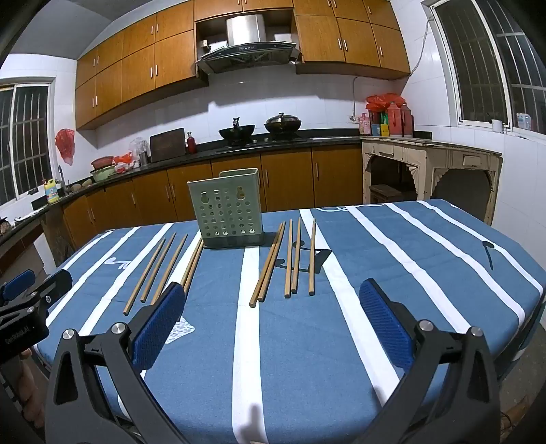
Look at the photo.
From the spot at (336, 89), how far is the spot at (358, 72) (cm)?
32.3
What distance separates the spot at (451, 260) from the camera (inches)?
11.0
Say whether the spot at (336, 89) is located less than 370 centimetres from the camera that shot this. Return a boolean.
true
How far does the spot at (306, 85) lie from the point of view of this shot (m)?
1.805
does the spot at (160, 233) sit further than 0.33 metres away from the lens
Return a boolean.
true
